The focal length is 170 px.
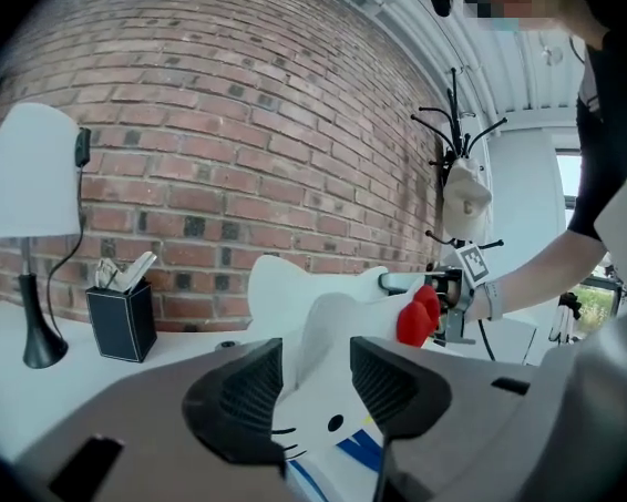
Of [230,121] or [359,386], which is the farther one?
[230,121]

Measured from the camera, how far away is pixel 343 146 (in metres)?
0.50

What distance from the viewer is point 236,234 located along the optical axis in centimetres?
36.7

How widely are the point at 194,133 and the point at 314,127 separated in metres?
0.32

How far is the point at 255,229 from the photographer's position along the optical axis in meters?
0.39

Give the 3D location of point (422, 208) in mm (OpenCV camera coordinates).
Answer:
(594, -236, 805)

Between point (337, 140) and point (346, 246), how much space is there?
348 mm

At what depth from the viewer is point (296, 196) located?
43.3 cm

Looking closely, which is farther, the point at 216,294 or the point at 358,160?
the point at 358,160

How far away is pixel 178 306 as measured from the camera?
1.016 feet

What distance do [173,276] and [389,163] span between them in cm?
81.7

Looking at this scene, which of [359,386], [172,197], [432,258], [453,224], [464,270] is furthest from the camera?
[432,258]

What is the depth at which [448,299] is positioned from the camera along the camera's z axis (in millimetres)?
214

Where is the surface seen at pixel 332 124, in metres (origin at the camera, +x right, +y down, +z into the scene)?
(0.060, -0.408, 0.467)

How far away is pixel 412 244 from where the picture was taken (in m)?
0.77

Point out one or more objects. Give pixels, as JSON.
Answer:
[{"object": "lamp", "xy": [23, 176]}, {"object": "bow", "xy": [415, 314]}, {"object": "backpack", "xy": [317, 309]}]

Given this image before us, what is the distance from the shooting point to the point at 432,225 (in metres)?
0.89

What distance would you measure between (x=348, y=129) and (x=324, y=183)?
0.24 meters
